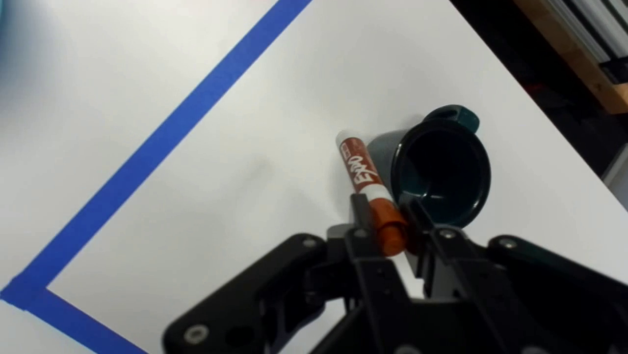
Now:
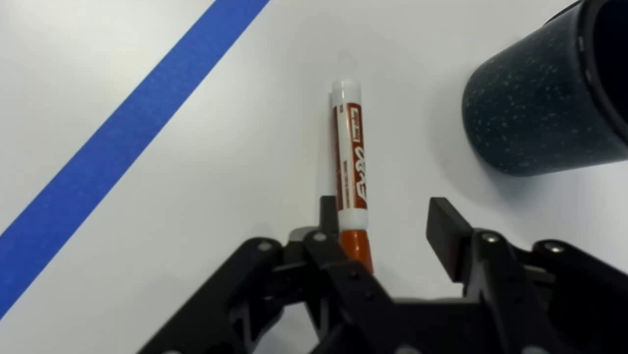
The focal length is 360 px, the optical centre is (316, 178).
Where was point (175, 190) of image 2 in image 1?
[157, 208]
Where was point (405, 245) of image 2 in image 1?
hidden
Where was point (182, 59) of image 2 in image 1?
[168, 130]
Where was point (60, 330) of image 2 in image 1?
[92, 275]
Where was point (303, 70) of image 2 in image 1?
[245, 139]
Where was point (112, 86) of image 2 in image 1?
[126, 146]
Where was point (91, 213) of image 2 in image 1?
[110, 217]
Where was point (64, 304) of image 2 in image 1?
[94, 262]
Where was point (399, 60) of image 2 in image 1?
[314, 134]
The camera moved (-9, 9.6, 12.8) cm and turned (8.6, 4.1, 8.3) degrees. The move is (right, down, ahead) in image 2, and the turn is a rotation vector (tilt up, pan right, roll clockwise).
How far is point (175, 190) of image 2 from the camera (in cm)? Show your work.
Same point in image 1: (157, 208)
Lens distortion: small
With the camera's turn undone = (157, 208) rotated by (-8.6, -4.1, -8.3) degrees = (130, 292)
Shift in y = 292 − 190 = 102 px
Pixels from centre = 292 − 178 = 114 px
Depth = (focal length × move down − pixels from centre × move ahead) / shift = (360 × 9.6 − 114 × 12.8) / 102 = (3456 − 1459.2) / 102 = 1996.8 / 102 = 19.6 cm
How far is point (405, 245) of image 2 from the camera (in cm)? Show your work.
Same point in image 1: hidden, so can't triangulate
Estimated depth ≈ 23.2 cm
